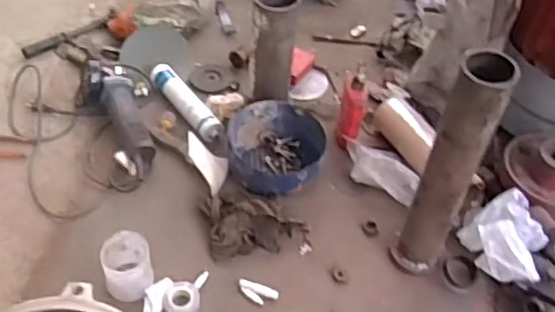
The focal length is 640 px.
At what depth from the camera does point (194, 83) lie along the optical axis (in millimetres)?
1468

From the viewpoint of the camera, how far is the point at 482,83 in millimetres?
830

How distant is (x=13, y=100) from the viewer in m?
1.38

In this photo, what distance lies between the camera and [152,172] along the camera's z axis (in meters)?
1.26

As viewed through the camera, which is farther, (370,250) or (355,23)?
(355,23)

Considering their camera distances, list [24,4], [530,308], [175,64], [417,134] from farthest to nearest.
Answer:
[24,4]
[175,64]
[417,134]
[530,308]

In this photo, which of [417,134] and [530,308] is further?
[417,134]

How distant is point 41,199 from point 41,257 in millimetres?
135

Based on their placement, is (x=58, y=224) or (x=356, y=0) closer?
(x=58, y=224)

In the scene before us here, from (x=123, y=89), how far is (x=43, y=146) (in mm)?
201

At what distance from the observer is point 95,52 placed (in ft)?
5.00

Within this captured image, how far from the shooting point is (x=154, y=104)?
1.41m

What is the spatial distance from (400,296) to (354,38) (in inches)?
31.07

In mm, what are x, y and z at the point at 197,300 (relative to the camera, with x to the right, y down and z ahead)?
(-135, 246, 1082)

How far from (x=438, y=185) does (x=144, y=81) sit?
73.7 cm

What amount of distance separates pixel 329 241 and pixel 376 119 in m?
0.34

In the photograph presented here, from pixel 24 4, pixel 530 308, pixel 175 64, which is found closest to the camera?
pixel 530 308

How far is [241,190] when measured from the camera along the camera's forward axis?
1.23 m

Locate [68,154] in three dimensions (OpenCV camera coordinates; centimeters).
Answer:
(-42.7, -0.3, 130.3)

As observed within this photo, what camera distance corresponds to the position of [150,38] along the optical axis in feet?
4.89

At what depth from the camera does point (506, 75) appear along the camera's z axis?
848 millimetres

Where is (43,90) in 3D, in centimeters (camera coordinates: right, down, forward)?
(-53.2, -14.9, 144.6)

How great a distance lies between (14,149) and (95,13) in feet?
1.60
